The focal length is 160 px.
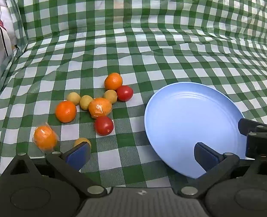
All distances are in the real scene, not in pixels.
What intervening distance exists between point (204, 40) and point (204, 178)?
1.754 feet

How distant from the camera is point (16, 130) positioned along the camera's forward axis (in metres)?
0.238

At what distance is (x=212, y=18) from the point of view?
0.512 m

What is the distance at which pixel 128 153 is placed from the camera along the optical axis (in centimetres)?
23.7

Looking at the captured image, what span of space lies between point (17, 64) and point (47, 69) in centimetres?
13.5

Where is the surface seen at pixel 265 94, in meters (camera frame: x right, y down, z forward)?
(0.382, -0.038, 0.348)

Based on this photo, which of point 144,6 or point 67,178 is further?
point 144,6

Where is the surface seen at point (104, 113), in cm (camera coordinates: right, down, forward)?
(-4.9, 0.8, 26.5)

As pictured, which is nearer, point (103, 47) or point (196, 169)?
point (196, 169)

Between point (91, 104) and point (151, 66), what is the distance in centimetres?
18.3

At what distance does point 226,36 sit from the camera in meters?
0.548

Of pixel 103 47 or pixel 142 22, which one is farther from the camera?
pixel 142 22

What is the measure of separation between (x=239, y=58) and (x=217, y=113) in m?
0.317

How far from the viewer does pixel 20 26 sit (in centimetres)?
35.3

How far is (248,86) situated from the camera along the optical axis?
36.3 centimetres

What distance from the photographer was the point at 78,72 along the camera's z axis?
0.347 m

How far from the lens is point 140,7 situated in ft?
1.501
